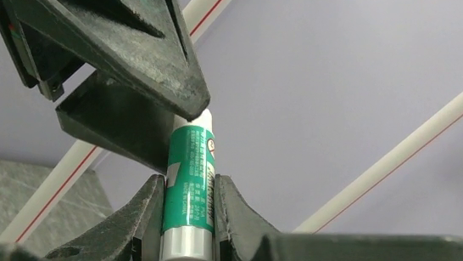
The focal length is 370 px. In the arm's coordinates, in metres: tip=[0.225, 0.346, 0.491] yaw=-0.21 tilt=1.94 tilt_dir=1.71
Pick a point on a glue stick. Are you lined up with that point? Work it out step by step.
Glue stick: pixel (188, 220)
Where the gripper would land, going straight down: (192, 184)
Error right in the image ≈ 0.000 m
Error up in the image ≈ -0.025 m
Image right, in the arm's axes = (cos(yaw), sin(yaw)) = (cos(-0.21), sin(-0.21)) = (0.978, -0.208)
Image up, in the arm's axes = (-sin(yaw), cos(yaw)) = (0.208, 0.978)
Move = error right × image right + error up × image up = 0.000 × (0.978, -0.208) + (-0.025) × (0.208, 0.978) = (-0.005, -0.024) m
Goal = tip + move = (0.225, 0.346) + (-0.005, -0.024) = (0.220, 0.322) m
Distance to move = √((-0.005)² + (-0.024)²) = 0.025 m
Lined up (within 0.02 m)? 0.025 ≥ 0.02, so no
